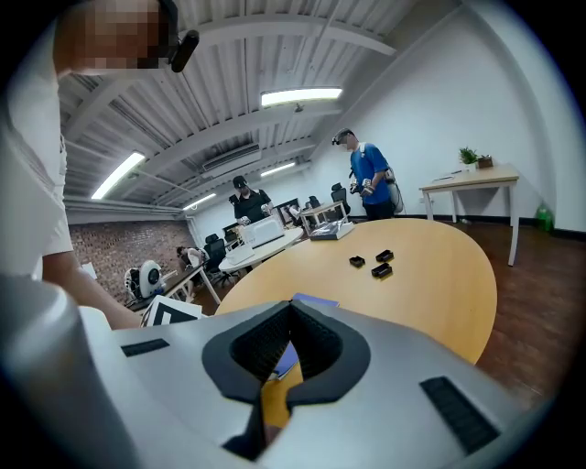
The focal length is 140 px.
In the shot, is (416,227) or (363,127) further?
(363,127)

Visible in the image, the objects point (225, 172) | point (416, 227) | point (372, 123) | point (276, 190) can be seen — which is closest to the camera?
point (416, 227)

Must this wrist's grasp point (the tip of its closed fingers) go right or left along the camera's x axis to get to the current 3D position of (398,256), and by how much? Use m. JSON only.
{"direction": "right", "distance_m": 0.349}

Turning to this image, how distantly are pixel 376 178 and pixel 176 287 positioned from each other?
2577 mm

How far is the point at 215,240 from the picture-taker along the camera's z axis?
3.225 metres

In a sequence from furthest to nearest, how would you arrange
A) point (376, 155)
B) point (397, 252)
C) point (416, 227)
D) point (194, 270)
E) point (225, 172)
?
1. point (225, 172)
2. point (194, 270)
3. point (376, 155)
4. point (416, 227)
5. point (397, 252)

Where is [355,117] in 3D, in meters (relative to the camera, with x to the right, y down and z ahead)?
(1.381, -2.424, 2.277)

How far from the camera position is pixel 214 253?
3091mm

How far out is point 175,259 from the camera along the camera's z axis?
136.81 inches

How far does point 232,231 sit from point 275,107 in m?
3.960

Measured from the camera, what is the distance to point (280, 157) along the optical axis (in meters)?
4.469

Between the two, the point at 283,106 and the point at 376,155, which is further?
the point at 283,106

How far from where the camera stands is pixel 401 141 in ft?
5.668

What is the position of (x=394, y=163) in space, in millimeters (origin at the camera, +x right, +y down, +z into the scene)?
(1942, -1284, 2080)

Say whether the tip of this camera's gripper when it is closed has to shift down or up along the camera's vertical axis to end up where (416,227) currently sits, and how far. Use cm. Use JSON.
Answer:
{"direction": "up", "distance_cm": 7.2}

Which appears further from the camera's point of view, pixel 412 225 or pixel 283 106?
pixel 283 106

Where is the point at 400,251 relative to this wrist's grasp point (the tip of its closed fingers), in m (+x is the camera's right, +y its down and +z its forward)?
(0.374, 0.012, 0.282)

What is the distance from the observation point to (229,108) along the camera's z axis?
1.749 meters

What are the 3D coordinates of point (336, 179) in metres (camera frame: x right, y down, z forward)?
(1.424, -1.641, 4.017)

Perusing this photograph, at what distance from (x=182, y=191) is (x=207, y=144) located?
208.3cm

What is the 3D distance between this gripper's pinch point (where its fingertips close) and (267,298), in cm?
40.5

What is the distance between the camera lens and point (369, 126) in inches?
84.05

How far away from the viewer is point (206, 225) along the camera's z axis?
14.868ft

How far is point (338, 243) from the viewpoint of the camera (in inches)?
27.92

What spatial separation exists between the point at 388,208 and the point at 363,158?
633 millimetres

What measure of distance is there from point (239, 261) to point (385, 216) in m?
1.648

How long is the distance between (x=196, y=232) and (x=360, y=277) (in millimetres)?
5475
